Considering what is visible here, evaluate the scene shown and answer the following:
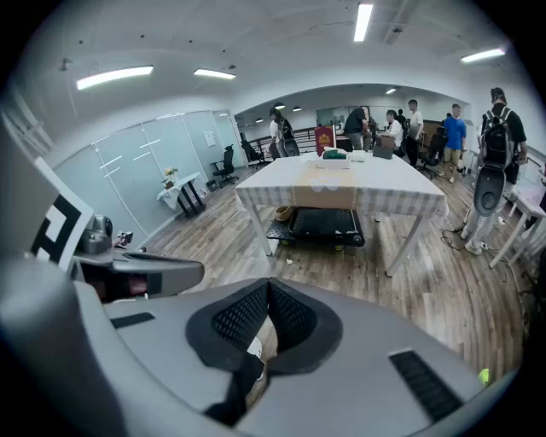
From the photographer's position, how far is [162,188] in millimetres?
2427

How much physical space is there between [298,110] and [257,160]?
2.655 metres

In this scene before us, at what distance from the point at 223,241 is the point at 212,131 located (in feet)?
12.118

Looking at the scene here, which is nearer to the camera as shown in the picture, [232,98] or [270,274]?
[270,274]

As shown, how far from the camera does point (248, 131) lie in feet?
16.753

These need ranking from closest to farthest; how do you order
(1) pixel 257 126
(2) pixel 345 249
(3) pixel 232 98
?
(2) pixel 345 249 < (3) pixel 232 98 < (1) pixel 257 126

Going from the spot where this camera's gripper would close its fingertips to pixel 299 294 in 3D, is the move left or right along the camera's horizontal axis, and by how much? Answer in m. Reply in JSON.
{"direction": "right", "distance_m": 0.027}

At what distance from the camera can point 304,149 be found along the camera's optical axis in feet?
13.442

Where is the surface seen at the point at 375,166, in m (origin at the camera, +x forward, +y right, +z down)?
(0.684, 0.685, -0.329)

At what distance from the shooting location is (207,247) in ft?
5.331

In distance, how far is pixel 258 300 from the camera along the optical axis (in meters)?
0.092

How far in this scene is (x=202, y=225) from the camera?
84.02 inches

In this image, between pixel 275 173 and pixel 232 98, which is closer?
pixel 275 173

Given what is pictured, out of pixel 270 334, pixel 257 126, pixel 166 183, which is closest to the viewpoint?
pixel 270 334

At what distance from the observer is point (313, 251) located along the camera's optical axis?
123.3 centimetres

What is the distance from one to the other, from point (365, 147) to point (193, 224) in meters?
3.999

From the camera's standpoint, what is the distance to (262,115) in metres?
4.665

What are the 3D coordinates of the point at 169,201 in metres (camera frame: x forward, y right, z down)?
(2.085, -1.952, -0.286)

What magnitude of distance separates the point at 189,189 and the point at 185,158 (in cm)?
89.1

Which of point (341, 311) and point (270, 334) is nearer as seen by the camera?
point (341, 311)

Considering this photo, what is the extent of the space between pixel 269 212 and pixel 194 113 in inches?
143.30

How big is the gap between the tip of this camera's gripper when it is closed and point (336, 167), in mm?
882

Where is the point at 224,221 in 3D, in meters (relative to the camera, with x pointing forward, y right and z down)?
(2.081, -0.781, 0.077)

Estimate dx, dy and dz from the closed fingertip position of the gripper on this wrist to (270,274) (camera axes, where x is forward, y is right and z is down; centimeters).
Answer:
(101.5, 0.0, 47.2)

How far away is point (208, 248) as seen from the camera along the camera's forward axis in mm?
1595

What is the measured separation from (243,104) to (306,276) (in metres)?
5.299

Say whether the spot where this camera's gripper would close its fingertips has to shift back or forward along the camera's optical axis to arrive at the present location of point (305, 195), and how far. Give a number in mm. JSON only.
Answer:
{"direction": "forward", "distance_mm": 585}
